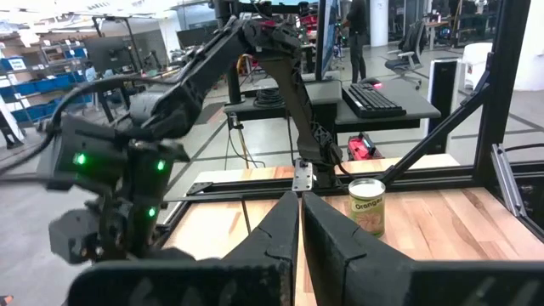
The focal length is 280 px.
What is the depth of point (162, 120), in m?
0.32
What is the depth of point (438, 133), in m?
0.59
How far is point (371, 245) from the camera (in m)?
0.06
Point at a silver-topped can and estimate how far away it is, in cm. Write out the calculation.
Position in the image: (367, 188)
Endpoints: (348, 207), (383, 207)
Apparent size = 383 - 348 = 35 px
Actual size ≈ 6.3 cm
Depth = focal length × actual size / apparent size = 280 × 6.3 / 35 = 50.4 cm
